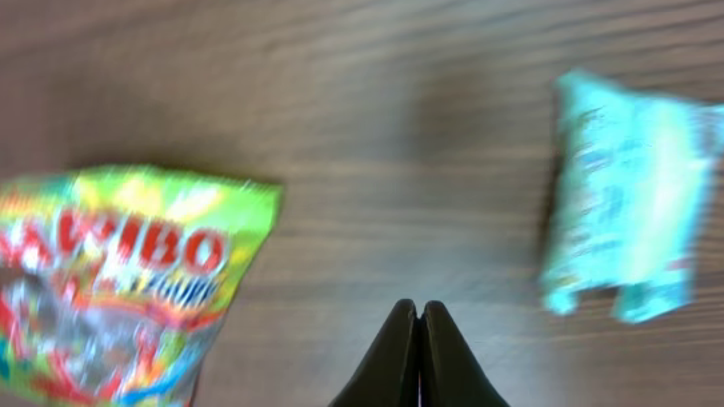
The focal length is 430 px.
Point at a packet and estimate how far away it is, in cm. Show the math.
Position in the image: (644, 142)
Opposite edges: (612, 286), (654, 95)
Size in the image = √((654 - 612)² + (286 - 95)²) = 196 px
Real size ≈ 9.2 cm
Depth = focal length × real size / size in the image = 430 × 9.2 / 196 = 20.2 cm
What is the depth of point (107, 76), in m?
0.229
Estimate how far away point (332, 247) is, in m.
0.243
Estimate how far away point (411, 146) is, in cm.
22.5
